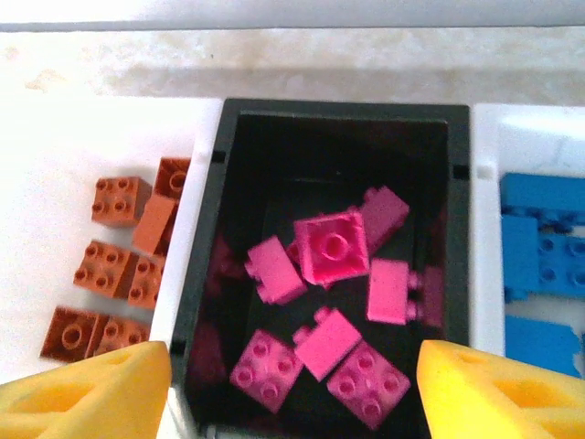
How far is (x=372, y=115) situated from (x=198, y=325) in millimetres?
125

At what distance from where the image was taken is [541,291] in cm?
18.8

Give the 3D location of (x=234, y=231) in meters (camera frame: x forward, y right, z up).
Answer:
(0.187, -0.030, -0.004)

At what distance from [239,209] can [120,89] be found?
194 mm

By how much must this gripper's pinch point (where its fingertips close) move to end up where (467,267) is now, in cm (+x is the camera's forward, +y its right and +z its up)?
(5.1, 7.0, 1.7)

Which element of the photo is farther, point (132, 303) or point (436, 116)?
point (132, 303)

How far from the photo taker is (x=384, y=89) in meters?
0.264

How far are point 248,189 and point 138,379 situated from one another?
136 mm

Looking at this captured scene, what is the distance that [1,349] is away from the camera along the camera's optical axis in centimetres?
19.6

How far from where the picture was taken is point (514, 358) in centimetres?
17.0

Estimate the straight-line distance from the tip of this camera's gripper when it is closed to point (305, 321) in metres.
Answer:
0.128

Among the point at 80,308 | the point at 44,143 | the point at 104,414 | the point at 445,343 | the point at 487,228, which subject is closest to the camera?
the point at 104,414

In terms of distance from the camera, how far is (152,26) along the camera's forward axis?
32.5 cm

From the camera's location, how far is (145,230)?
19.5 centimetres

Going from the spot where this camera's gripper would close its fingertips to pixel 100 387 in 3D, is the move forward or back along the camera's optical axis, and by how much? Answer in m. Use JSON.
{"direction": "back", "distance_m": 0.026}

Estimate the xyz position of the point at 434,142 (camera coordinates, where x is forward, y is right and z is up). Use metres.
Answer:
(0.176, 0.070, 0.040)

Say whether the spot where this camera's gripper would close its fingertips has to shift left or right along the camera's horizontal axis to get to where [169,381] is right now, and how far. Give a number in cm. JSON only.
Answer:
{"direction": "left", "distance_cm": 3.3}

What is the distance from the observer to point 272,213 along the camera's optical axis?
241mm

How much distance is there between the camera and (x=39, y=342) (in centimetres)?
21.7

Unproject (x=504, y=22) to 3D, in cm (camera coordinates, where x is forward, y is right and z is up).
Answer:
(27.3, 16.2, 15.4)

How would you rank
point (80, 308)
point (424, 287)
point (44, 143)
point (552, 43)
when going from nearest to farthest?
point (424, 287)
point (44, 143)
point (80, 308)
point (552, 43)

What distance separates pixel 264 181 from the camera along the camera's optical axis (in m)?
0.231

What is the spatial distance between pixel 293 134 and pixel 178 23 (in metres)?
0.211

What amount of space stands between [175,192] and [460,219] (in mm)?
176

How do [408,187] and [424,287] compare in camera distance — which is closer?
[424,287]

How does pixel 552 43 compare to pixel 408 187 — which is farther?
pixel 552 43

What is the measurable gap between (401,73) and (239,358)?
8.96 inches
